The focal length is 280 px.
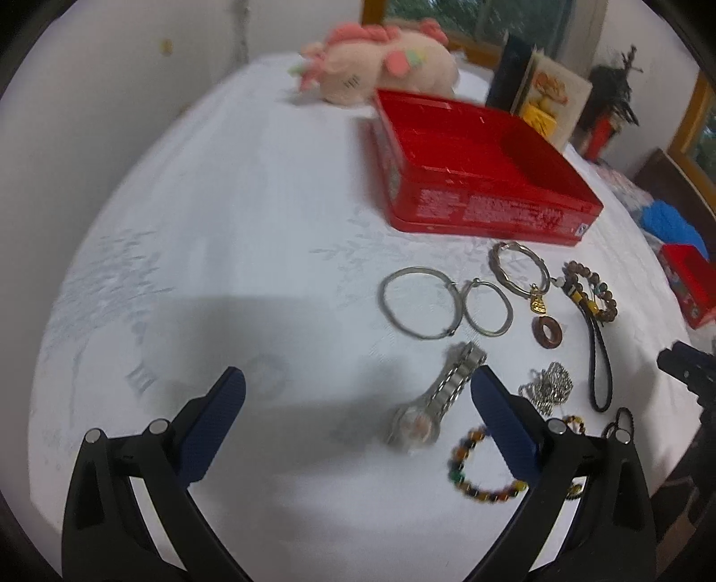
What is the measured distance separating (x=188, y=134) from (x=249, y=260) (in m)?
0.339

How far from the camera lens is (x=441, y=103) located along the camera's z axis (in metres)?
0.322

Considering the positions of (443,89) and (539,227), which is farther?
(443,89)

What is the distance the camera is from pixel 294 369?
0.563 feet

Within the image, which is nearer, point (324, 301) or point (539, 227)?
point (324, 301)

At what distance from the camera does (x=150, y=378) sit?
154 mm

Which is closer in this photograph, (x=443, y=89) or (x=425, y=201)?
(x=425, y=201)

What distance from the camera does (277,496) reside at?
12.7cm

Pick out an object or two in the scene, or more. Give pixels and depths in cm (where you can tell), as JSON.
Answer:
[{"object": "silver chain", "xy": [547, 389]}, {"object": "gold charm", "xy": [538, 304], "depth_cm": 21.3}, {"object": "pink plush toy", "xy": [380, 63], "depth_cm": 32.6}, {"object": "brown ring", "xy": [540, 339]}, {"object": "coloured bead bracelet", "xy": [483, 466]}, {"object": "silver watch", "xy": [441, 394], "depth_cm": 16.9}]

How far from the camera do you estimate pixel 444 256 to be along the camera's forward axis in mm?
232

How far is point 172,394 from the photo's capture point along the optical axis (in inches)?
5.97

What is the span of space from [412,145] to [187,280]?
1.064 ft

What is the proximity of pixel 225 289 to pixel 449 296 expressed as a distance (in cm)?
17.7

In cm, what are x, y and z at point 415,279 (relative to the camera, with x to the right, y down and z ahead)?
(4.5, -1.3, 21.5)

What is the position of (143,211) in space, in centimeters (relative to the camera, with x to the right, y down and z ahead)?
(-25.7, -9.9, 24.2)

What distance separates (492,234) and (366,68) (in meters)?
0.331

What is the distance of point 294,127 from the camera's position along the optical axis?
1.124 ft

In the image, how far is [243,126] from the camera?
0.346 metres
